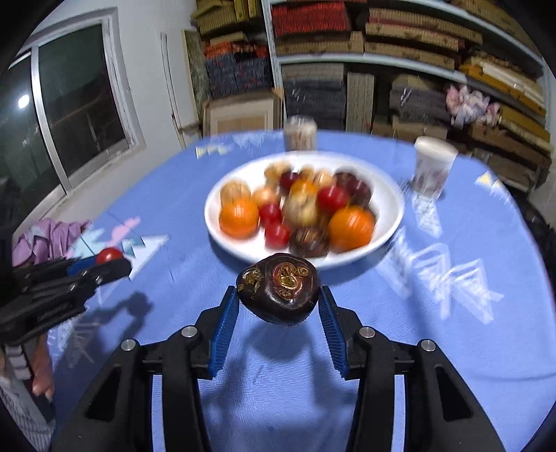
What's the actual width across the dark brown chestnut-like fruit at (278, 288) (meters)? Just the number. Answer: 0.046
